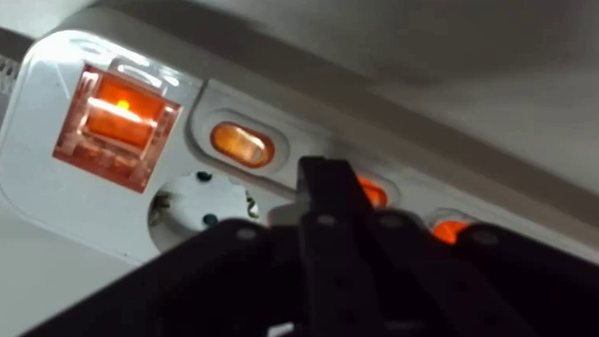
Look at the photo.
Find the depth of the large switch at (118,126). (Unit: inches) Tell me briefly.
Answer: Looks like 7.1 inches.
For the spot at (178,19) and the spot at (525,248), which is farther from the camera? Tell me briefly.
Answer: The spot at (178,19) sits farther back.
What is the distance between the large switch at (118,126) and the spot at (349,12), measured point to point in inches? Tell me briefly.
Answer: ~3.6 inches
Which of these is closer to the viewer: the spot at (358,279) or the spot at (66,196)? Tell me briefly.
Answer: the spot at (358,279)
Report the depth value at the spot at (144,212). (Unit: inches) Tell me briefly.
Answer: Close to 7.6 inches.
Is the spot at (349,12) less than 10 inches away from where the picture was taken? (yes/no)
Answer: yes
